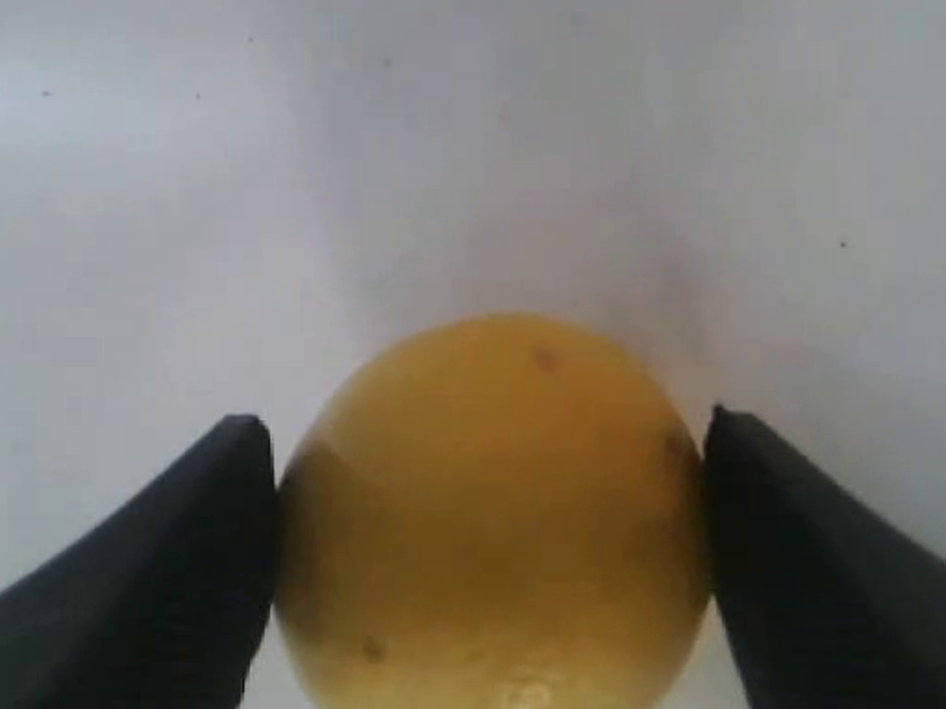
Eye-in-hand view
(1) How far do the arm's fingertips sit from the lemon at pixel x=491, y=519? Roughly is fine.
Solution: 2 cm
